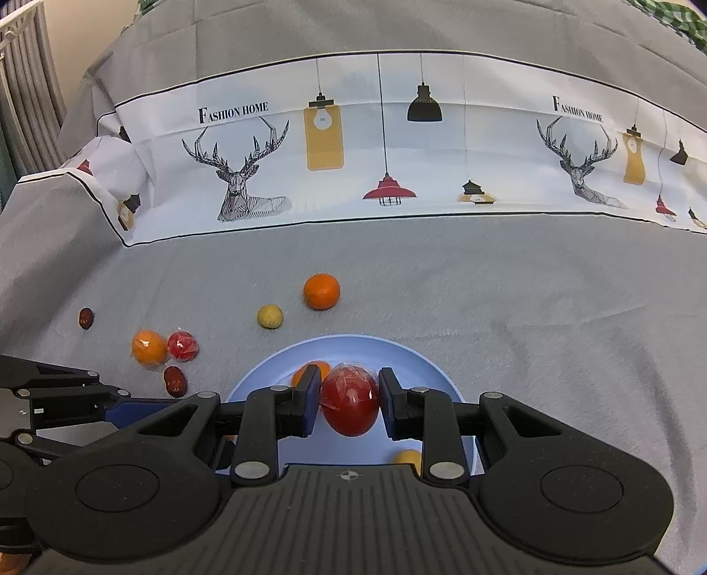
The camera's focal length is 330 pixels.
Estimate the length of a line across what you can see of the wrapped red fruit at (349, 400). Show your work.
Physical size ≈ 3.1 cm
Edge pixels: (349, 363), (349, 437)
Apparent size = 437 − 363 = 74 px
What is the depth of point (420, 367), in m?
0.271
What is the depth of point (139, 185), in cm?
49.5
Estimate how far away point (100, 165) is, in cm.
40.9
